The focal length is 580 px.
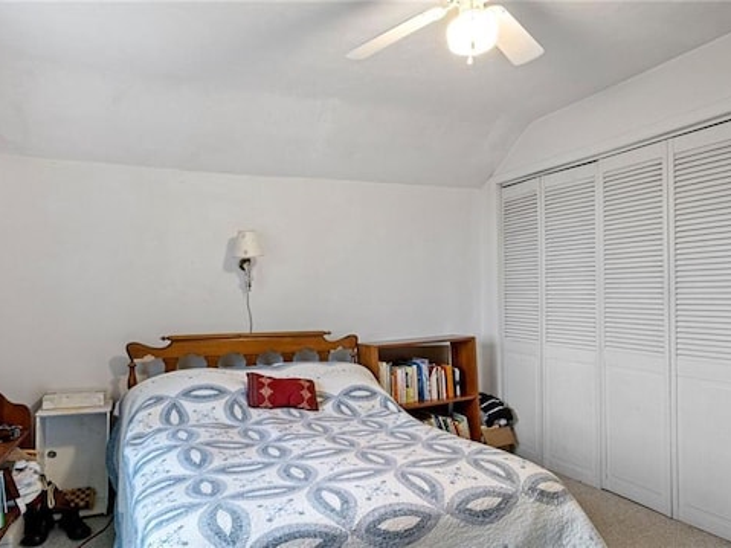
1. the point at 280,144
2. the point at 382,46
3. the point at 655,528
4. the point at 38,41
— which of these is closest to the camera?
the point at 382,46

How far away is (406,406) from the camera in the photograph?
378cm

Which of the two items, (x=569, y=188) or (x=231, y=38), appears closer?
(x=231, y=38)

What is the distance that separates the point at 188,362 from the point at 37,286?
96 cm

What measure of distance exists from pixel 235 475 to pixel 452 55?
2136 millimetres

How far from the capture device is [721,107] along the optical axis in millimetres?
2811

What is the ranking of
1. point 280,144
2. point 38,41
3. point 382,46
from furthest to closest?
point 280,144
point 38,41
point 382,46

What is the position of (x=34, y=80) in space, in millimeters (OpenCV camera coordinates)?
(-1659, -970, 2849)

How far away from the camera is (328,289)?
399 cm

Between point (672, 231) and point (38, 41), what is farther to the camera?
point (672, 231)

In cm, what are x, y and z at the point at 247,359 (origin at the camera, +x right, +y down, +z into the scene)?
(-75, 55, 368)

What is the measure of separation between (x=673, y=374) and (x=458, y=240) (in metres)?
1.82

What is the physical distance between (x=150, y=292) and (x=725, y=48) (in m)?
3.31

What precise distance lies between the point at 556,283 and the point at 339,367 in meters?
1.53

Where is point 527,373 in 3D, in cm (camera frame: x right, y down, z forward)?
(113, 69, 408)

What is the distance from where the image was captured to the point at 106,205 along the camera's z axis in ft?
11.2

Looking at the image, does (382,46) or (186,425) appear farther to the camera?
(186,425)

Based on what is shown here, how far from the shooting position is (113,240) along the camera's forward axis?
3424 mm

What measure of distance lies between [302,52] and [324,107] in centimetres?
70

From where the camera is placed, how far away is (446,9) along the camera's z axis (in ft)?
6.34

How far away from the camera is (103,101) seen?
305 centimetres

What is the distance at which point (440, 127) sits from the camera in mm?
3816

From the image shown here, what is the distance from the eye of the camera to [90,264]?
3.37 meters
